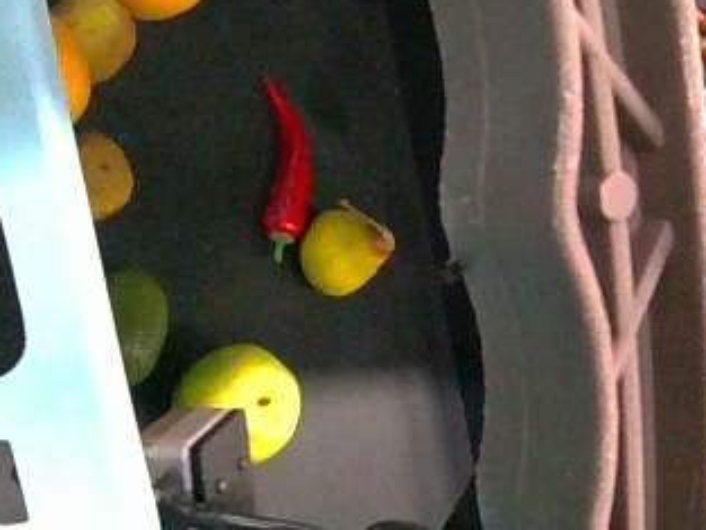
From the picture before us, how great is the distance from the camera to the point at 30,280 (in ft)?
0.783

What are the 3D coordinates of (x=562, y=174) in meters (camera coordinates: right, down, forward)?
(0.015, -0.006, 0.062)

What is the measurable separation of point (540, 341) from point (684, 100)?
0.022 meters

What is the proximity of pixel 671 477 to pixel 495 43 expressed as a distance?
36mm

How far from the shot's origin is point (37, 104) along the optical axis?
0.750ft

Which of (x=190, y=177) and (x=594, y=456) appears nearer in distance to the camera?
(x=594, y=456)

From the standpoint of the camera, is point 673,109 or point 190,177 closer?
point 673,109

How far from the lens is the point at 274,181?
76.6 cm

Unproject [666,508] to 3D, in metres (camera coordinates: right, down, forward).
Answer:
(0.024, 0.019, 0.067)

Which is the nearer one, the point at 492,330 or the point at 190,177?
the point at 492,330

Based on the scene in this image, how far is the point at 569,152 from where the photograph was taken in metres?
0.062

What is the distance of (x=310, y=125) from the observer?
827 millimetres

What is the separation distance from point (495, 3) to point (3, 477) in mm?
223

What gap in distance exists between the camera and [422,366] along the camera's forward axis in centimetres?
85.8

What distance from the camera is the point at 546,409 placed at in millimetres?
64

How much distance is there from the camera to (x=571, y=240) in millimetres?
62

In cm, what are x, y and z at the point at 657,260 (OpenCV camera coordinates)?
(2.3, 0.0, 6.7)

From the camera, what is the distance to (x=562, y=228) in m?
0.062

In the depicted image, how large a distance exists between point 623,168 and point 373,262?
674 mm
